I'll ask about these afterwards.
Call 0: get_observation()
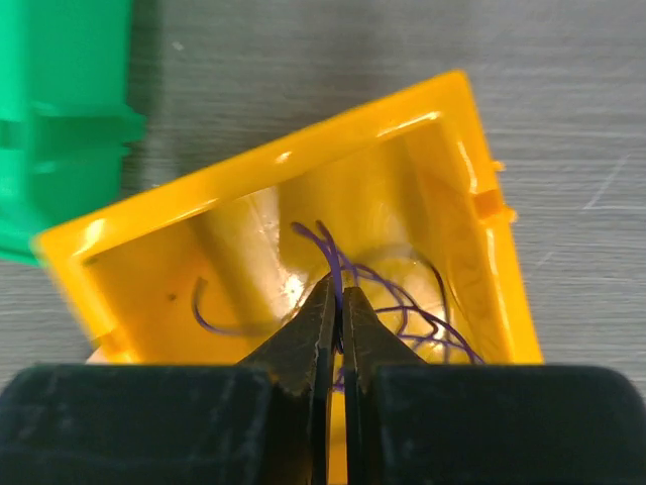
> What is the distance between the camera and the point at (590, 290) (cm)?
Approx. 20.2cm.
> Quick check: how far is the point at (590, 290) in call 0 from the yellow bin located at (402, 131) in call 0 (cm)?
Approx. 15.3cm.
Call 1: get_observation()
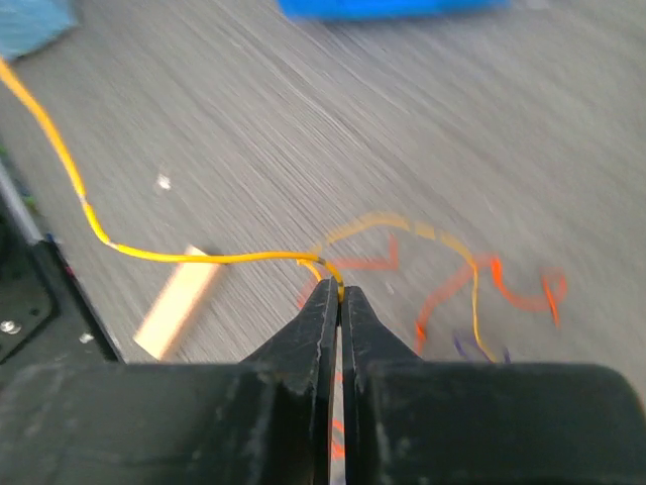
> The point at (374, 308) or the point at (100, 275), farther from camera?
The point at (100, 275).
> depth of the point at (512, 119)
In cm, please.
Approx. 26.7cm.
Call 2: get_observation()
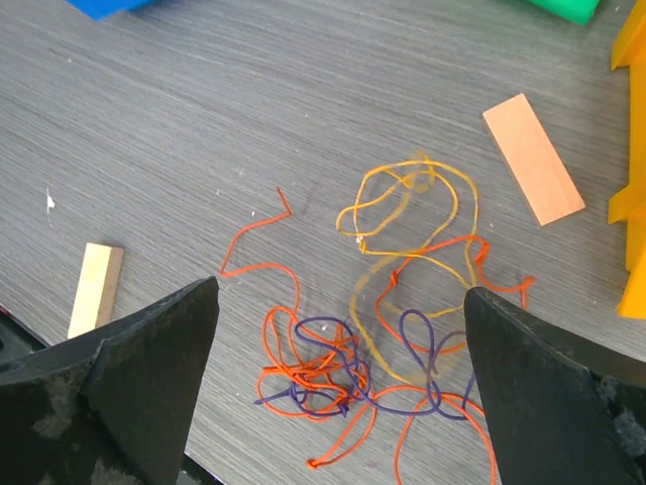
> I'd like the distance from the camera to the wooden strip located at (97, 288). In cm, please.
Approx. 33.8cm.
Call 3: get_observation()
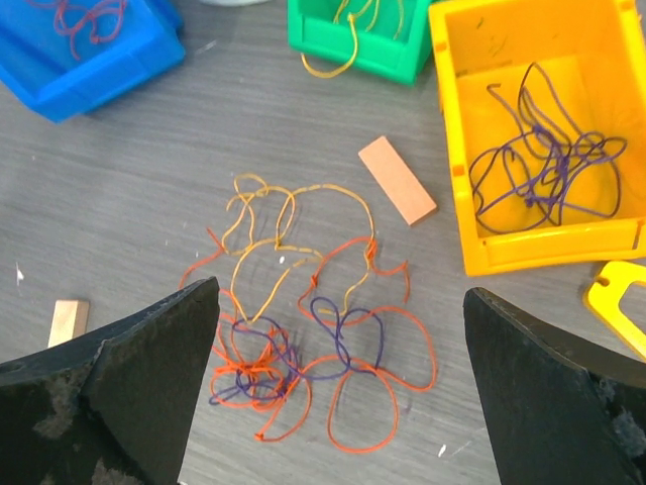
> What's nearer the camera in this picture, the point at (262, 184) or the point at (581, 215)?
The point at (581, 215).
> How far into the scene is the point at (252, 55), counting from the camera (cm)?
Approx. 42.6cm.
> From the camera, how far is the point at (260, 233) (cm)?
Approx. 37.6cm.
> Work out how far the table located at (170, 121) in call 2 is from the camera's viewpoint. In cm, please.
Approx. 35.0cm.
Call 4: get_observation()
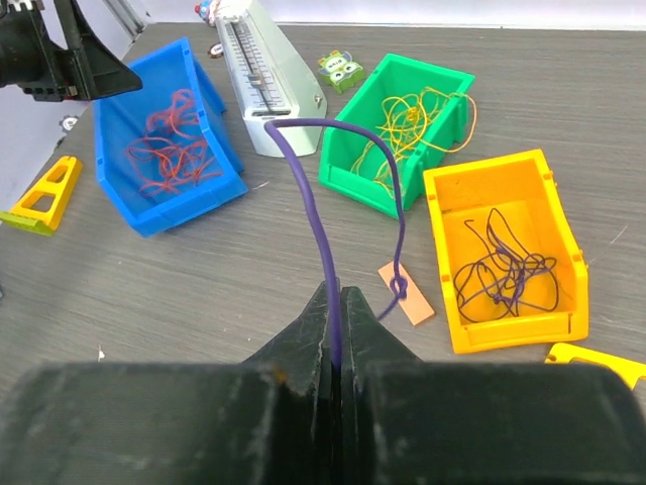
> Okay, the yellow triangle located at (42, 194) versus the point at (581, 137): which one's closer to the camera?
The point at (581, 137).
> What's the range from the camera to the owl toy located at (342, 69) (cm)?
Approx. 64.7cm.
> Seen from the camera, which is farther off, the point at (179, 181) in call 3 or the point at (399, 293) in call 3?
The point at (179, 181) in call 3.
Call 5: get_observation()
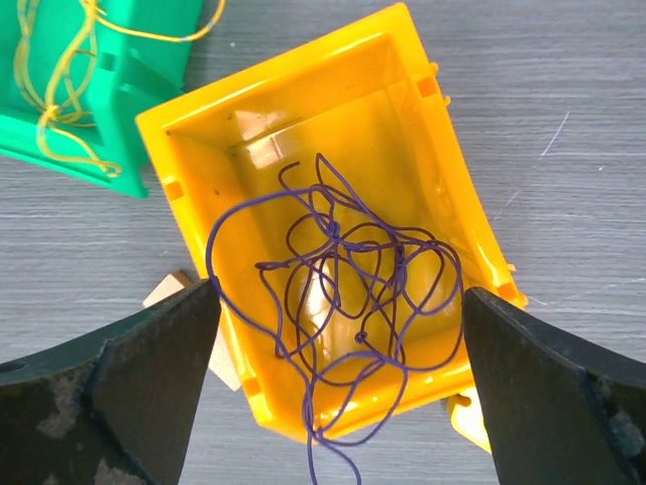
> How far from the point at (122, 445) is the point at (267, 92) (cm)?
Approx. 14.0cm.
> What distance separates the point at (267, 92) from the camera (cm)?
Approx. 18.3cm.
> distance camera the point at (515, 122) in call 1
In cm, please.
Approx. 26.6cm.
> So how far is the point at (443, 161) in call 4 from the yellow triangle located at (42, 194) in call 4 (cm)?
Approx. 62.7cm.
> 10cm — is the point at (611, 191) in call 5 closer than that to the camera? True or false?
False.
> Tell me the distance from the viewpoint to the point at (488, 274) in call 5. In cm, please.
Approx. 17.3cm.
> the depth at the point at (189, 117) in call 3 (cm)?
Approx. 43.0cm.
